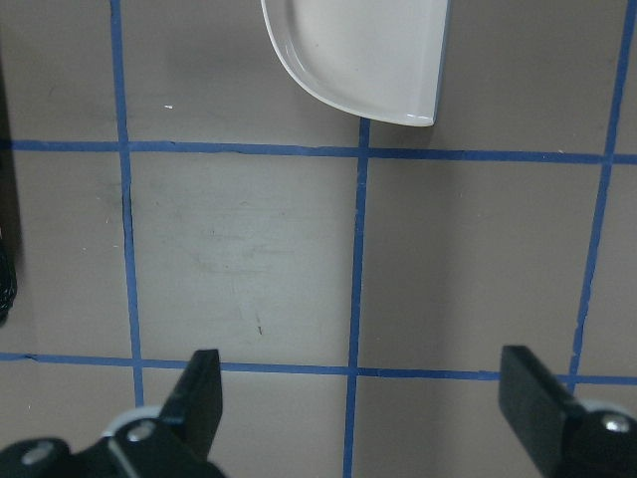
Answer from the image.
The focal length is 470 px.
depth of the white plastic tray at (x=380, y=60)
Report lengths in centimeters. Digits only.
43.6

